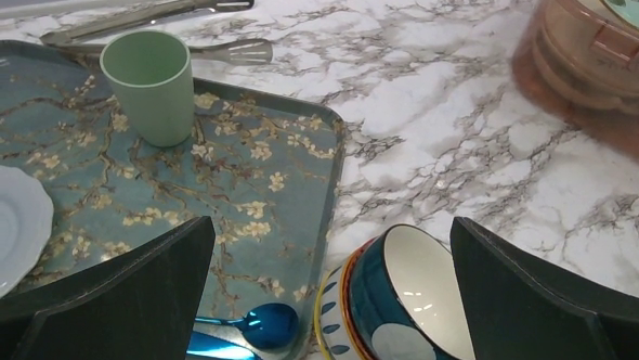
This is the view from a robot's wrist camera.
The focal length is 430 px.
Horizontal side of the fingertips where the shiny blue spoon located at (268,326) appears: left
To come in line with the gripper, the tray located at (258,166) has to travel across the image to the right.
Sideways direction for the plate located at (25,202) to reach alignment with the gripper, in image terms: right.
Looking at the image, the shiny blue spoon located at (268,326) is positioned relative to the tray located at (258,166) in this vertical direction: down.
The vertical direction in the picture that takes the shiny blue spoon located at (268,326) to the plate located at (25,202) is up.
